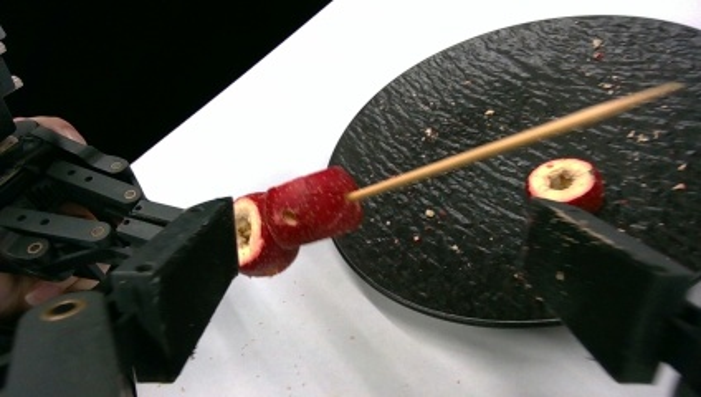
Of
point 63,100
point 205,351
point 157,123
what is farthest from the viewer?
point 157,123

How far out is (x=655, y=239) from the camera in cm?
13.0

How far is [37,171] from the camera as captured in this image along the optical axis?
16.8 centimetres

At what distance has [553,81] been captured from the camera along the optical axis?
21.0 cm

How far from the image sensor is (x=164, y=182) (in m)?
0.412

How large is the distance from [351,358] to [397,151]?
0.128 metres

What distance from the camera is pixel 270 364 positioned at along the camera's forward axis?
0.630 feet

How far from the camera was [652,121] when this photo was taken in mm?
164

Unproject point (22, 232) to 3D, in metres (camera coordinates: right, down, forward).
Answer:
(-0.138, 0.014, 0.150)

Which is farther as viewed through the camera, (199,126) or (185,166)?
(199,126)

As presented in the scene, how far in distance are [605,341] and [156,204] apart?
17.1cm

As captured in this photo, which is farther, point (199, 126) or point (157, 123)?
point (157, 123)

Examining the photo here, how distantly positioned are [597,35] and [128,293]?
25.8cm

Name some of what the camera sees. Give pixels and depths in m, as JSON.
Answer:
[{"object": "skewered fruits", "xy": [314, 205], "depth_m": 0.107}, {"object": "loose fruit", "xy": [566, 181], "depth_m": 0.152}]

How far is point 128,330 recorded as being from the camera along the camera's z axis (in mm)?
61

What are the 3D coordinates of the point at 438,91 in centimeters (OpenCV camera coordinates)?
(6.2, -7.4, 25.0)

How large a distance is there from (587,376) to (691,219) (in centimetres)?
6.8

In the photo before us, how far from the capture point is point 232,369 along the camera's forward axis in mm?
201
